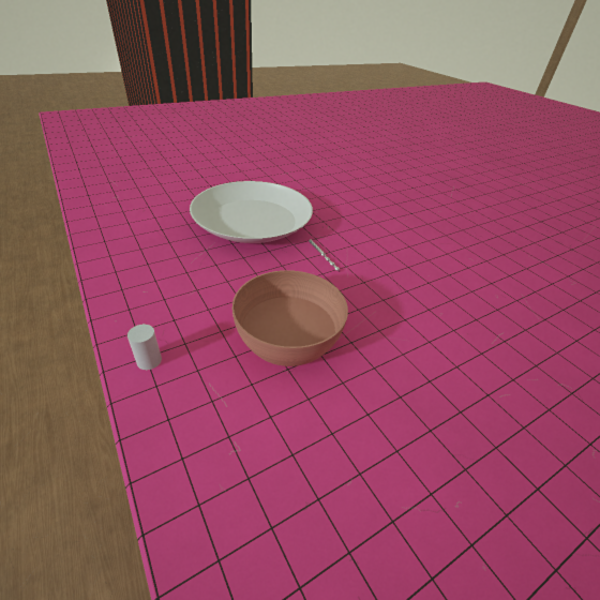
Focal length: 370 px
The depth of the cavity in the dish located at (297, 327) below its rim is 22 mm.
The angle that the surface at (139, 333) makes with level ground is 0 deg.
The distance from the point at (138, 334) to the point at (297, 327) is 107 mm.
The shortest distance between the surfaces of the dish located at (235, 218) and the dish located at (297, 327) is 63 mm.
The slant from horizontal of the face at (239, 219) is 0 deg.
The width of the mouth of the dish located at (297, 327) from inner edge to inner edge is 78 mm.
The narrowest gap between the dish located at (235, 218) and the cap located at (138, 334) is 127 mm.
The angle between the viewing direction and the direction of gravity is 49 deg.
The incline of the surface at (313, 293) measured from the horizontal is 72 deg.
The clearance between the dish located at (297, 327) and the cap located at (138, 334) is 50 mm.
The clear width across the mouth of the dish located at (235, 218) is 122 mm.
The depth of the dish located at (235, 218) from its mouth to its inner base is 15 mm.
